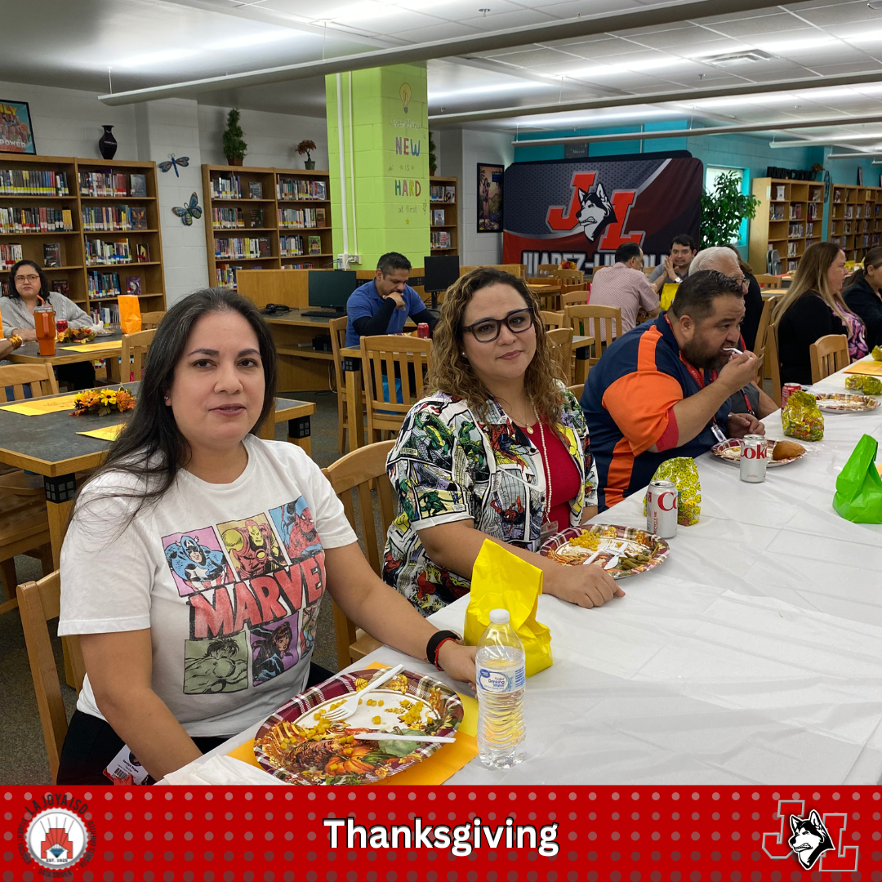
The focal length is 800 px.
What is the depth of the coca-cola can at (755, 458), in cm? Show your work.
Edge pixels: (754, 434), (752, 482)
Physical span ~ 12.7 cm
Span in the image = sqrt((754 - 752)**2 + (482 - 434)**2) = 48 px
Depth = focal length * physical span / span in the image = 800 * 12.7 / 48 = 211.7 cm
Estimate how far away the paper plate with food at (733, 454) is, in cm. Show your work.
Edge pixels: (712, 448), (802, 456)
Physical span ~ 25.8 cm
Span in the image = sqrt((802 - 712)**2 + (456 - 448)**2) = 90 px
Depth = focal length * physical span / span in the image = 800 * 25.8 / 90 = 229.3 cm
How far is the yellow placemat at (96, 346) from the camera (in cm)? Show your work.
Edge pixels: (64, 349), (121, 343)
Physical span ~ 31.7 cm
Span in the image = sqrt((121 - 64)**2 + (349 - 343)**2) = 57 px
Depth = focal length * physical span / span in the image = 800 * 31.7 / 57 = 444.9 cm
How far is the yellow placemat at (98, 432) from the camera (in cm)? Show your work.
Edge pixels: (77, 433), (126, 424)
Physical span ~ 15.4 cm
Span in the image = sqrt((126 - 77)**2 + (433 - 424)**2) = 50 px
Depth = focal length * physical span / span in the image = 800 * 15.4 / 50 = 246.4 cm
